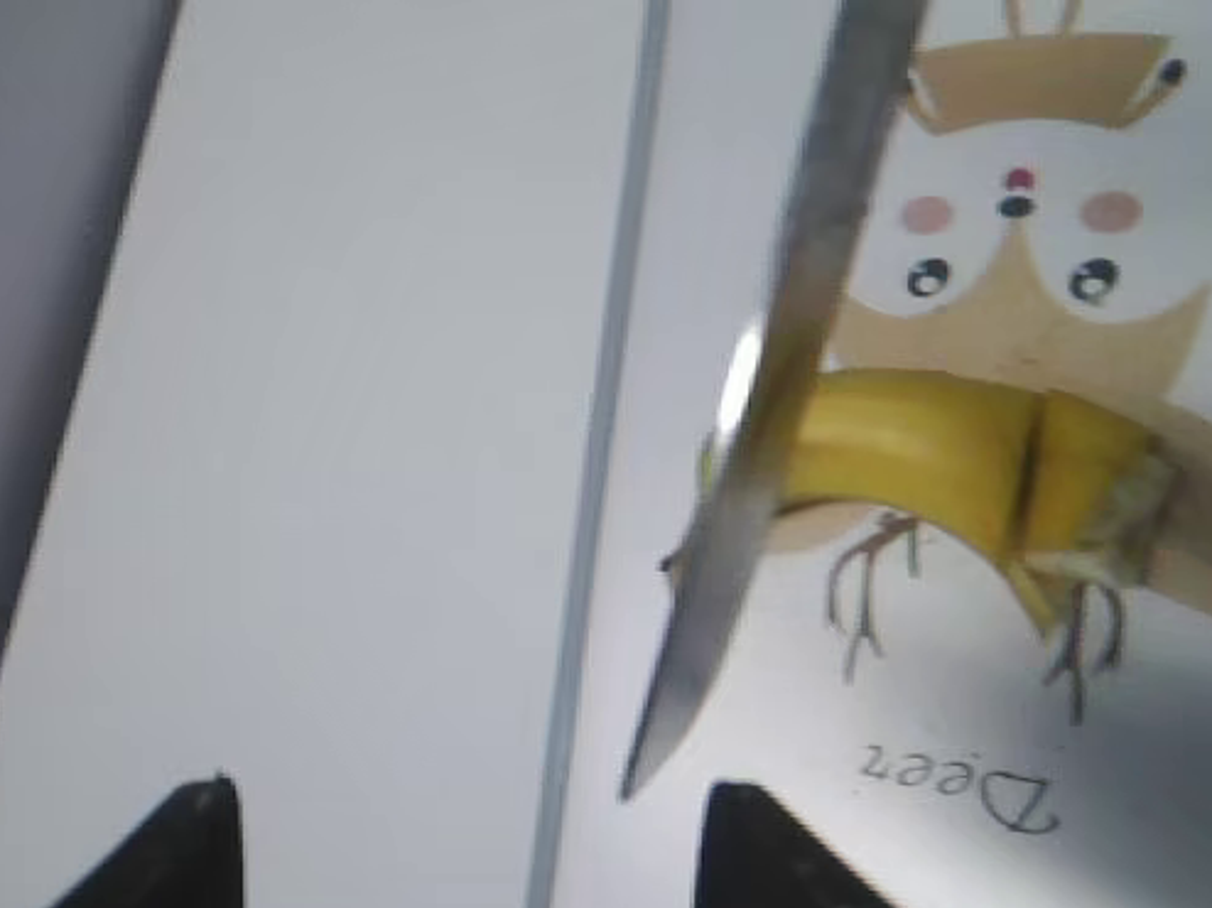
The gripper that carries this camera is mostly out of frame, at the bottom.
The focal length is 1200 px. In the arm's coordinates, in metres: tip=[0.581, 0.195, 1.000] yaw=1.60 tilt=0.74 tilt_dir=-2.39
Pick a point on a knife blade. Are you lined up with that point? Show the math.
Knife blade: pixel (769, 418)
Spot straight below the gripper: (914, 822)
Gap right in the picture ~ -0.023 m
Gap up in the picture ~ 0.103 m
Picture right, in the arm's axes = (cos(yaw), sin(yaw)) = (cos(1.60), sin(1.60)) = (-0.029, 1.000)
Picture up, in the arm's axes = (-sin(yaw), cos(yaw)) = (-1.000, -0.029)
Move = gap right * picture right + gap up * picture up = -0.023 * (-0.029, 1.000) + 0.103 * (-1.000, -0.029) = (-0.102, -0.026) m
New position = tip + move = (0.581, 0.195) + (-0.102, -0.026) = (0.479, 0.169) m
Distance to move = sqrt((-0.102)**2 + (-0.026)**2) = 0.105 m
Lined up (within 0.02 m)? 0.105 >= 0.02, so no
